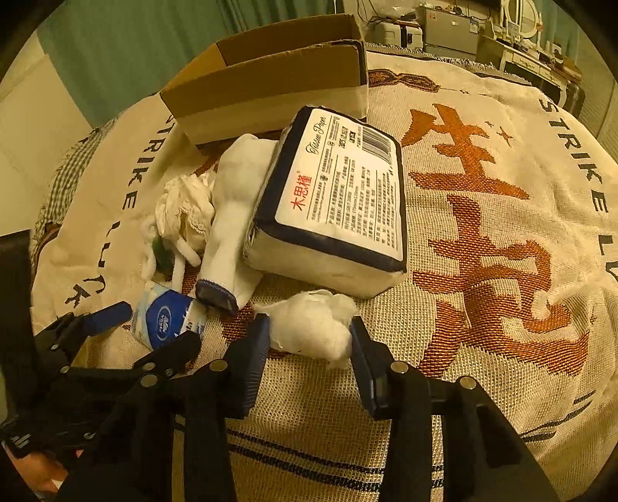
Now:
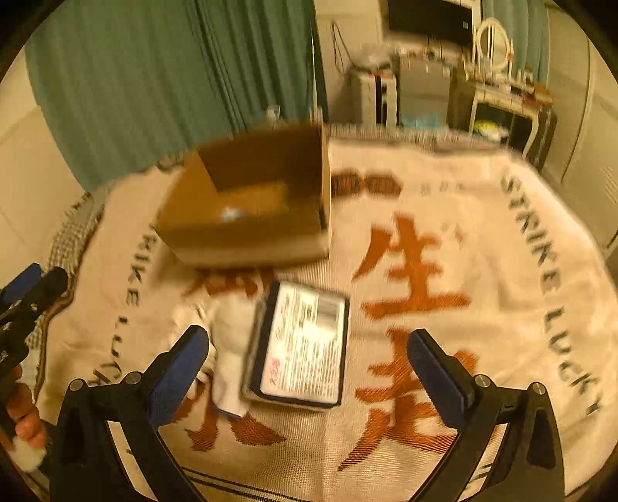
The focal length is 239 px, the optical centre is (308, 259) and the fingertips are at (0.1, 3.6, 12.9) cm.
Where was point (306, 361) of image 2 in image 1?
[353, 186]
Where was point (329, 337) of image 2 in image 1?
[382, 167]
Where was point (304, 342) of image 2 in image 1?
[349, 163]
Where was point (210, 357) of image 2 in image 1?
[204, 218]
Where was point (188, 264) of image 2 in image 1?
[197, 143]
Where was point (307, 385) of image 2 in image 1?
[355, 220]
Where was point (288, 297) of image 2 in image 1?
[323, 118]
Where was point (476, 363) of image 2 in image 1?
[549, 260]
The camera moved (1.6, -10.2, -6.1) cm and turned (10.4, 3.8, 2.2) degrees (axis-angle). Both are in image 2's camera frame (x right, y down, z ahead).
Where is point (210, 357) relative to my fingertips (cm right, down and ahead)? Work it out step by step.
In image 1: (204, 218)
Lens distortion: too large to triangulate
Depth ≈ 22.3 cm
Right of the camera ≈ -10.4 cm
Down from the camera ≈ 10.4 cm
From the fingertips = (right, down, depth) − fingertips = (-10.4, 10.4, 22.3) − (0.1, 3.6, 12.9) = (-10.5, 6.8, 9.4) cm
Would closing now pinch that exact spot? no
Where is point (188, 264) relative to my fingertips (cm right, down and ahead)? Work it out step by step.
In image 1: (197, 143)
Lens distortion: too large to triangulate
Depth ≈ 32.0 cm
Right of the camera ≈ -17.7 cm
Down from the camera ≈ 0.8 cm
From the fingertips = (right, down, depth) − fingertips = (-17.7, 0.8, 32.0) − (0.1, 3.6, 12.9) = (-17.8, -2.8, 19.1) cm
Would closing now pinch that exact spot? no
